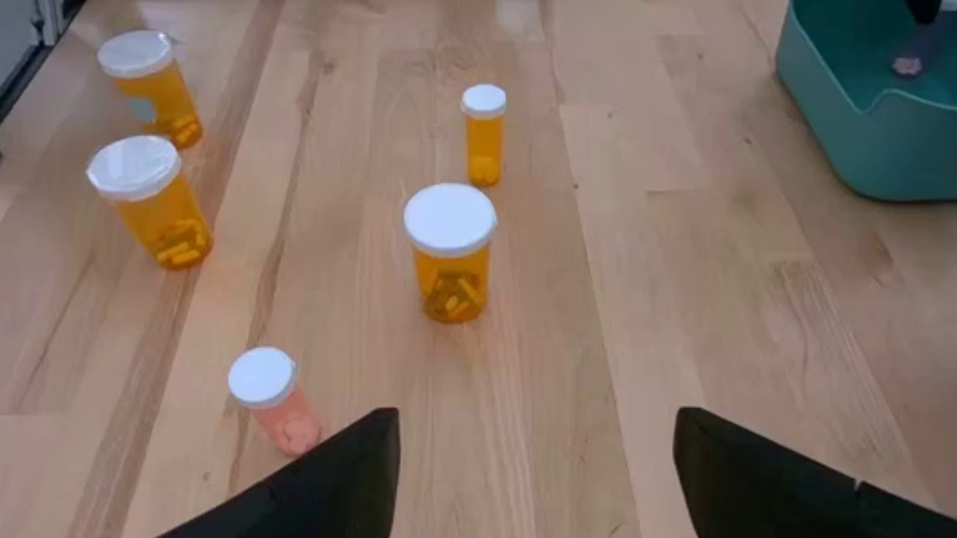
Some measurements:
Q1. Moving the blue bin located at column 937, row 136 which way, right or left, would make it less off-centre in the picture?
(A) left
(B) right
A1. A

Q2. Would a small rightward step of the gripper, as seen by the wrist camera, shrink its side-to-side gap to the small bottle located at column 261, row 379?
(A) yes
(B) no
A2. B

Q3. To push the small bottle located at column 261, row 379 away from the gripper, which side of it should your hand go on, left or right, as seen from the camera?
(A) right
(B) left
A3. A

